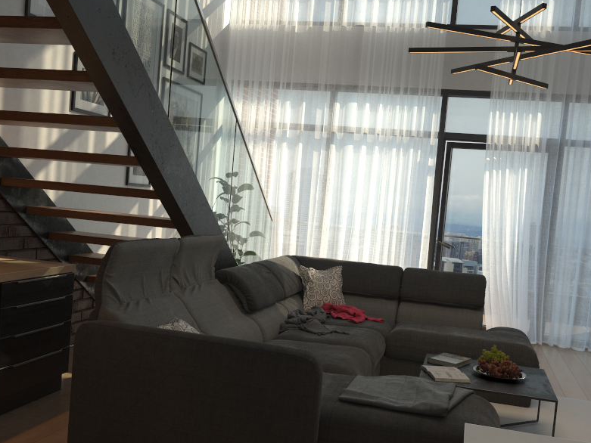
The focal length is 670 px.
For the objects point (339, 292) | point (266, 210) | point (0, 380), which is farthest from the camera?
point (266, 210)

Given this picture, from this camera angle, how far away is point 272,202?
719 centimetres

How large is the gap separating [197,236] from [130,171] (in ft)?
6.92

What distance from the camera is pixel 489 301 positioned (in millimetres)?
6407

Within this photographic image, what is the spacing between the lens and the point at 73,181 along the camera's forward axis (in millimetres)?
4874

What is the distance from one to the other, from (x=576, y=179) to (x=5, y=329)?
5217 millimetres

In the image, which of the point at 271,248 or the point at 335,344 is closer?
the point at 335,344

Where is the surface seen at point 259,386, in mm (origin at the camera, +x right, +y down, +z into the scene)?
(-138, 641, 2586)

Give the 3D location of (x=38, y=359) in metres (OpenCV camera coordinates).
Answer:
(-1.39, 0.75, 3.65)

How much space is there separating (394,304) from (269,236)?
47.6 inches

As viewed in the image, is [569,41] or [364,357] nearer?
[364,357]

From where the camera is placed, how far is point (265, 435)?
2.58 metres

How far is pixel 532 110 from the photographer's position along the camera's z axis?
653cm

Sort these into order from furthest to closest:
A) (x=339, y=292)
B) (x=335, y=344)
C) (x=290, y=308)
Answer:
(x=339, y=292) > (x=290, y=308) > (x=335, y=344)

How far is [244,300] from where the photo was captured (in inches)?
161

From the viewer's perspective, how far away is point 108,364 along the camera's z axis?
2.75 metres

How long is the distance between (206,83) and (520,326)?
4026mm

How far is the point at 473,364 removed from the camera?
3.96 metres

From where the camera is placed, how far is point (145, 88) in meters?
3.31

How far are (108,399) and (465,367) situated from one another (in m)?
2.10

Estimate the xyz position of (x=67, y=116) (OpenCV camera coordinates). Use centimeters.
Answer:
(-115, -53, 343)

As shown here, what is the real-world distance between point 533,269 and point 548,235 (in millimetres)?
363

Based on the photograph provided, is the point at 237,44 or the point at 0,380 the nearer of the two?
the point at 0,380
